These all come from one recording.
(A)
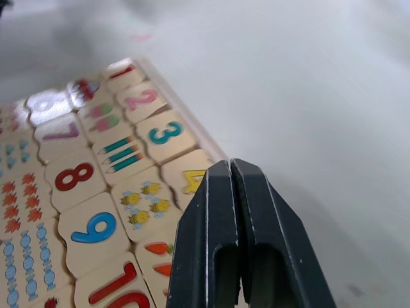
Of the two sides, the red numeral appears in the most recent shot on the left.
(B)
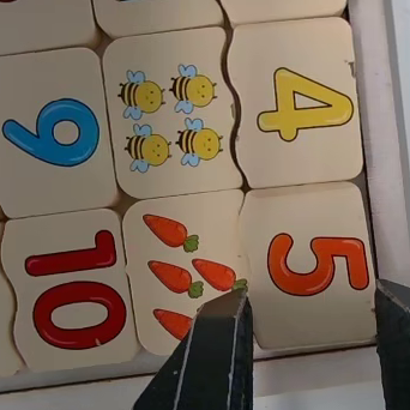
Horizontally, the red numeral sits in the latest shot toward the right.
